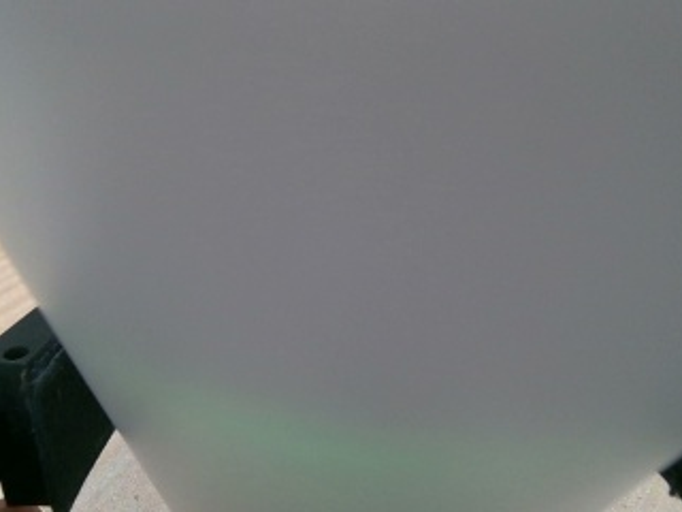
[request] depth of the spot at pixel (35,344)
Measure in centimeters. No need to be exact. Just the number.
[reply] 7
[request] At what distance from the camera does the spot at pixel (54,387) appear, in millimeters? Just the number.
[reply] 67
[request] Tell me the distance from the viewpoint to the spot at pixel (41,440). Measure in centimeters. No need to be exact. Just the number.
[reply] 6
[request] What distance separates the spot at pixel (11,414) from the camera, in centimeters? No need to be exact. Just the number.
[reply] 6
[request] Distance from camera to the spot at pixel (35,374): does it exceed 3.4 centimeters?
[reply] yes
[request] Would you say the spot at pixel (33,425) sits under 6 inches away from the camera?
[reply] yes
